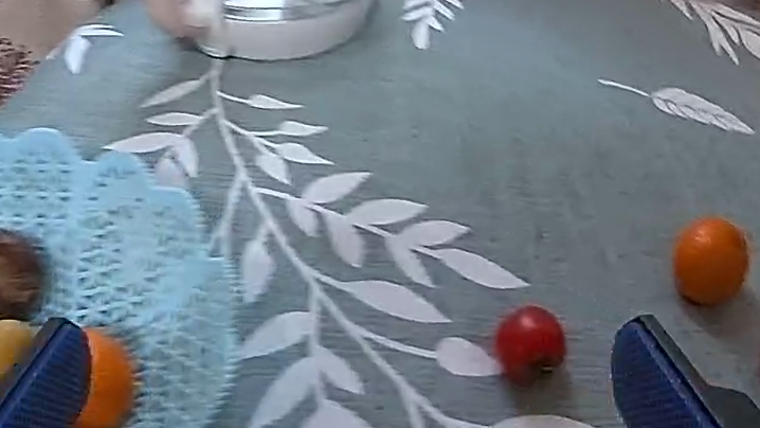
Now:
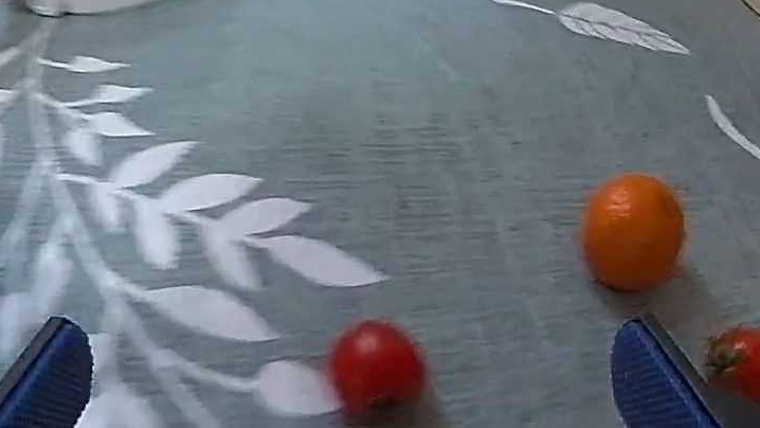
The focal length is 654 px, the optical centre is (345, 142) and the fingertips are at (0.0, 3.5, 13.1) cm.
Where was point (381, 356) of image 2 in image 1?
[538, 333]
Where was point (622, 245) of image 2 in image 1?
[703, 268]
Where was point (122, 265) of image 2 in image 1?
[317, 261]
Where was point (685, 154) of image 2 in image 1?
[749, 211]
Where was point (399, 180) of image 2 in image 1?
[535, 215]
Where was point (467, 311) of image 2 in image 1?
[588, 312]
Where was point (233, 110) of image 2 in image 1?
[398, 151]
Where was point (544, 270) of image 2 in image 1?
[643, 287]
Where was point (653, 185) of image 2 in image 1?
[727, 227]
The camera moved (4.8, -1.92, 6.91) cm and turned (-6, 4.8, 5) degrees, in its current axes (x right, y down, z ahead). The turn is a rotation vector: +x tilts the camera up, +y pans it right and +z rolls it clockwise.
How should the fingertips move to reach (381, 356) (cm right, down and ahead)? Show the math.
Same point in image 1: (538, 333)
Lens distortion: noticeable, but triangulation still works here
Corrected for the turn = (538, 333) rotated by (6, -4.8, -5) degrees = (488, 243)
Shift in y = 243 - 356 = -113 px
Pixels from centre = 243 - 142 = 101 px
Depth = (focal length * move down - pixels from centre * move ahead) / shift = (654 * (-1.92) - 101 * 6.91) / (-113) = (-1255.68 - 697.91) / (-113) = -1953.59 / (-113) = 17.3 cm
Right of the camera ≈ 1.0 cm
Down from the camera ≈ 5.9 cm
Offset = (right, down, depth) - fingertips = (1.0, 5.9, 17.3) - (0.0, 3.5, 13.1) = (1.0, 2.4, 4.2) cm
Between the fingers? no
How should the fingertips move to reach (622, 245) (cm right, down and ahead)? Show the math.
Same point in image 1: (703, 268)
Lens distortion: too large to triangulate
Depth ≈ 20.0 cm
Right of the camera ≈ 9.1 cm
Down from the camera ≈ 3.4 cm
Offset = (right, down, depth) - fingertips = (9.1, 3.4, 20.0) - (0.0, 3.5, 13.1) = (9.1, -0.1, 6.9) cm
Between the fingers? no
